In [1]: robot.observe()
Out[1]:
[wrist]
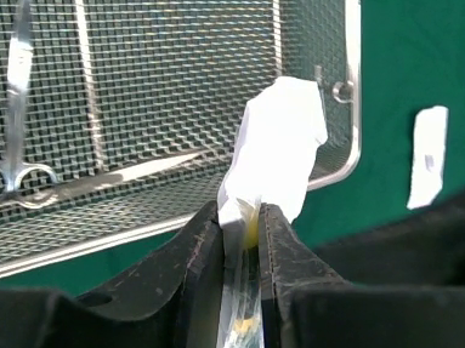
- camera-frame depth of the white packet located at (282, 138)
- About 6.0 inches from the camera.
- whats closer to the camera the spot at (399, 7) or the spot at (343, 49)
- the spot at (343, 49)
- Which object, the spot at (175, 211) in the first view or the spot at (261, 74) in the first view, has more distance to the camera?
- Probably the spot at (261, 74) in the first view.
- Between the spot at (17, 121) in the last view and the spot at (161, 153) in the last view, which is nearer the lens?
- The spot at (17, 121) in the last view sits closer.
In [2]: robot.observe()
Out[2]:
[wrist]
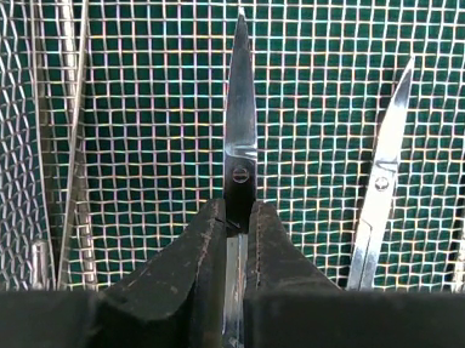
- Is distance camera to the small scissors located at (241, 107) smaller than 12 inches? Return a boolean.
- true
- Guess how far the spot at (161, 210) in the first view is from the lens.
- I'd estimate 12.2 inches.
